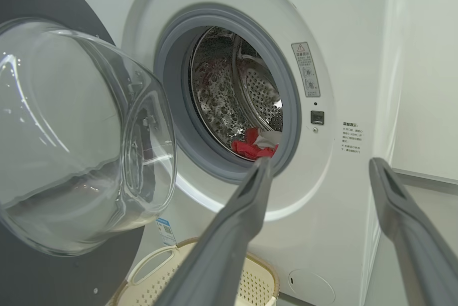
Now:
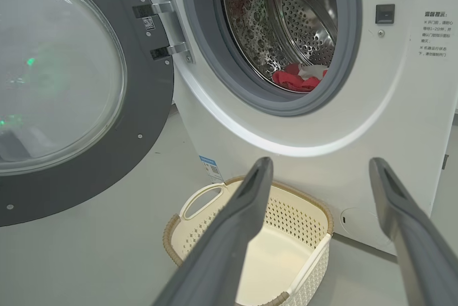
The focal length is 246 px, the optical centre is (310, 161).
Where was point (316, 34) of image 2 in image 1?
[275, 104]
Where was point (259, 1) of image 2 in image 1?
[225, 73]
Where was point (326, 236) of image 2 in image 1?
[272, 299]
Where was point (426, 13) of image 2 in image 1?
[344, 123]
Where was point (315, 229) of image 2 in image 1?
[263, 291]
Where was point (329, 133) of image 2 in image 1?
[277, 201]
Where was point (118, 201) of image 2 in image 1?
hidden
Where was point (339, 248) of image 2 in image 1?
out of view
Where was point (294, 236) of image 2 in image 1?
[244, 297]
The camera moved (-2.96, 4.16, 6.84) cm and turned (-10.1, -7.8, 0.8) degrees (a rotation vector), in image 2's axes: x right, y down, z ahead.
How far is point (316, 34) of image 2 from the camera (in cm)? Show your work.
In image 1: (275, 104)
Lens distortion: small
Without the rotation = (275, 104) rotated by (10.1, 7.8, -0.8) degrees = (307, 57)
Shift in y = 57 - 34 = 23 px
Pixels from centre = 57 - 161 = -104 px
Depth = (focal length · move down - pixels from centre · move ahead) / shift = (246 · 4.16 - (-104) · 6.84) / 23 = (1023.36 - (-711.36)) / 23 = 1734.72 / 23 = 75.4 cm
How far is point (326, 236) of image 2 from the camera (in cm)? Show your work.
In image 1: (272, 299)
Lens distortion: small
Without the rotation = (272, 299) rotated by (10.1, 7.8, -0.8) degrees = (309, 246)
Shift in x = 309 - 326 = -17 px
Pixels from centre = 309 - 310 = -1 px
Depth = (focal length · move right - pixels from centre · move ahead) / shift = (246 · (-2.96) - (-1) · 6.84) / (-17) = (-728.16 - (-6.84)) / (-17) = -721.32 / (-17) = 42.4 cm
